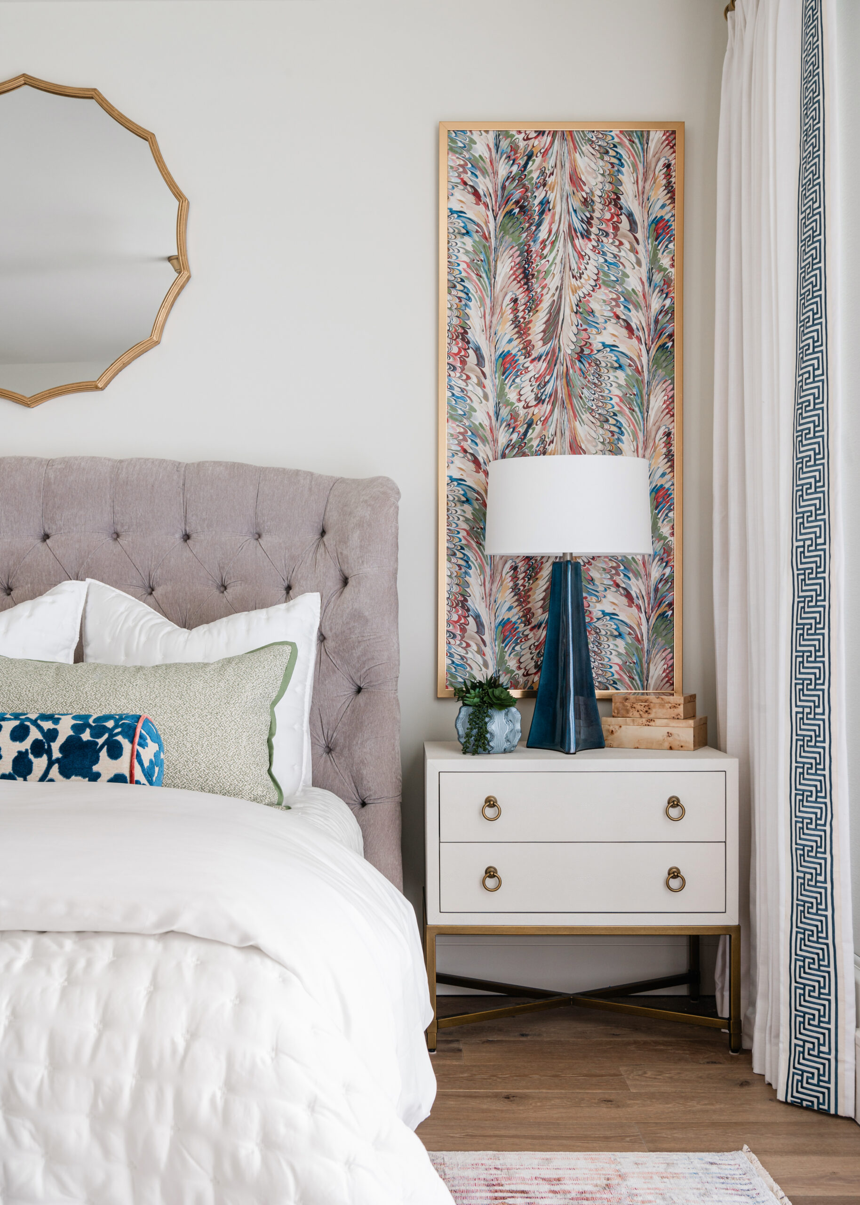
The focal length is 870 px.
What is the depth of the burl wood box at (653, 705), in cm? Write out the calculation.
Opposite edges: (612, 704), (696, 706)
True size ≈ 20.4 cm
Size in pixels = √((696 − 612)² + (706 − 704)²) = 84 px
Distance = focal length × true size ÷ size in pixels = 870 × 20.4 ÷ 84 = 211.3 cm
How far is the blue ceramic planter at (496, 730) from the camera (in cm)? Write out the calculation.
Opposite edges: (456, 730), (521, 730)
True size ≈ 15.2 cm
Size in pixels = 521 − 456 = 65 px
Distance = focal length × true size ÷ size in pixels = 870 × 15.2 ÷ 65 = 203.4 cm
